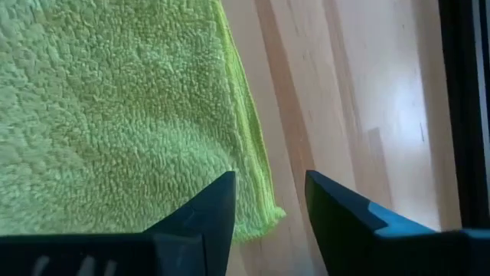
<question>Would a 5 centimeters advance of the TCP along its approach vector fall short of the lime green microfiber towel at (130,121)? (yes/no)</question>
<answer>No.</answer>
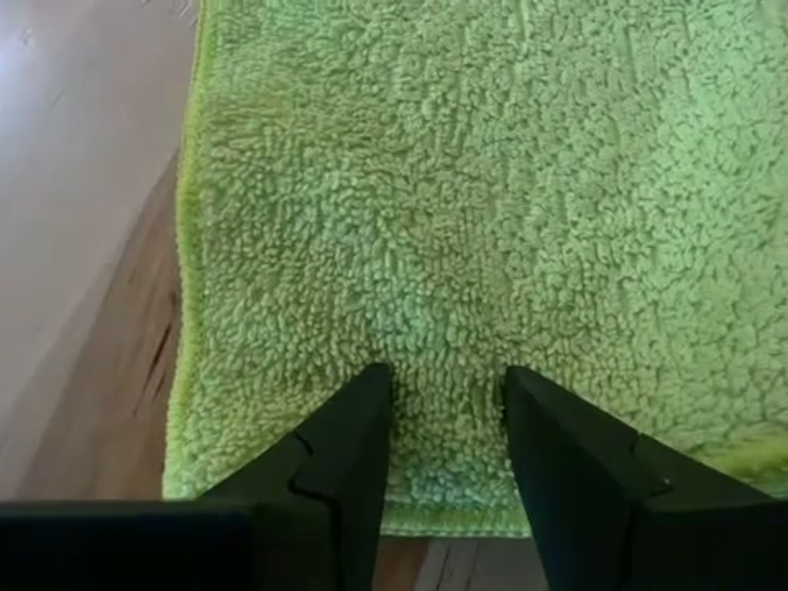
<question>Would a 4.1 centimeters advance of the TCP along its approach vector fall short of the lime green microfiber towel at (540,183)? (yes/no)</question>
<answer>No.</answer>
